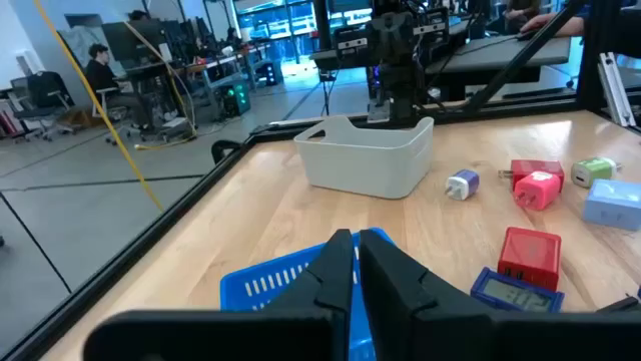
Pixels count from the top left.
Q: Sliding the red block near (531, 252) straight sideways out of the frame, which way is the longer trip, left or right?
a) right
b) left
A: b
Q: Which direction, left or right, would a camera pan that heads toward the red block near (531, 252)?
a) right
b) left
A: a
